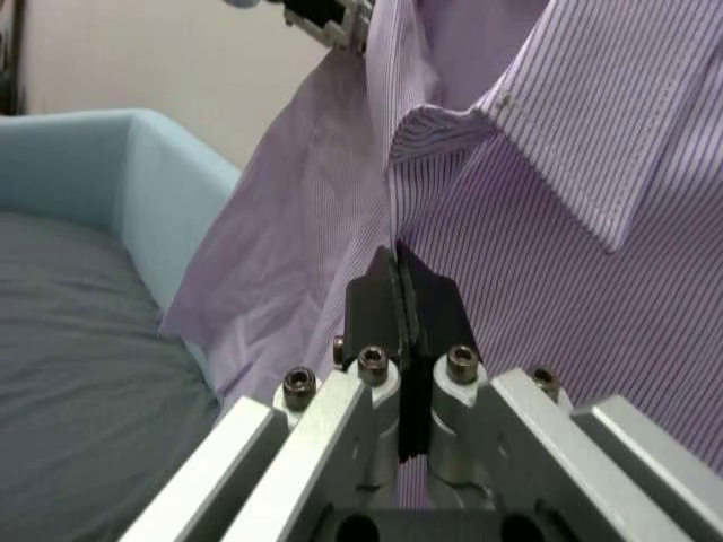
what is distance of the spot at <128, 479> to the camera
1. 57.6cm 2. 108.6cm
1.
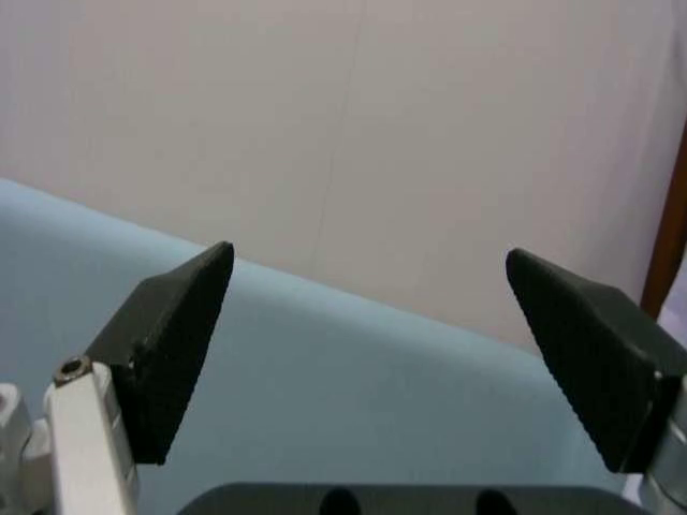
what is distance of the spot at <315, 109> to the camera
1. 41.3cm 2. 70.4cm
2.
